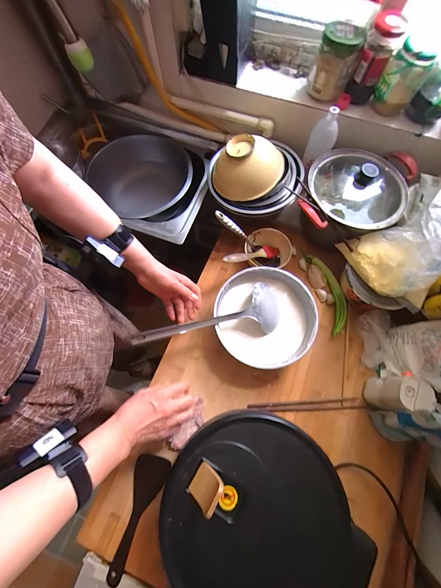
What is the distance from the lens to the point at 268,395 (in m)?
0.551

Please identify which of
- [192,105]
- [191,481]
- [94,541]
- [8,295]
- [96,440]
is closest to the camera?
[8,295]

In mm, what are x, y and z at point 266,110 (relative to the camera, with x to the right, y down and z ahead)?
(122, -481, 646)

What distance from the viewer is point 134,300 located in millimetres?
1378

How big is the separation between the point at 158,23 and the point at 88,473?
830mm

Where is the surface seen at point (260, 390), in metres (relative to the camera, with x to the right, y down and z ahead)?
(0.089, 0.218, 0.555)

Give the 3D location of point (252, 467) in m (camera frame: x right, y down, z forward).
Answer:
(0.052, 0.281, 0.400)

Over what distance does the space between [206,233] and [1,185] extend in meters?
0.957

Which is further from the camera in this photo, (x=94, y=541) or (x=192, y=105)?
(x=192, y=105)

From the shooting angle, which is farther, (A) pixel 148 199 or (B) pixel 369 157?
(A) pixel 148 199

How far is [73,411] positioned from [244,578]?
34.4cm

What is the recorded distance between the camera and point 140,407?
407 millimetres

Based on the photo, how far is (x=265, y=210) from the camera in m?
0.616

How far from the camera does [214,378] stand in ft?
1.862

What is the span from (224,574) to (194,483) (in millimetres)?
119

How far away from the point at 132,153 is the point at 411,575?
1.229m

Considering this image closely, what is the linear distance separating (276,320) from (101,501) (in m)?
0.502

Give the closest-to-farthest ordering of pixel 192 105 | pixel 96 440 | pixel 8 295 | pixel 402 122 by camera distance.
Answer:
1. pixel 8 295
2. pixel 96 440
3. pixel 402 122
4. pixel 192 105

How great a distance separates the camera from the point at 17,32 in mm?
565

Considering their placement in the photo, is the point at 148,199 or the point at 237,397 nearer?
the point at 237,397

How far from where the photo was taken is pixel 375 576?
1.466ft

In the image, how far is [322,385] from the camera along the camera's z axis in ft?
1.851

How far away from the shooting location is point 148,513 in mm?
483
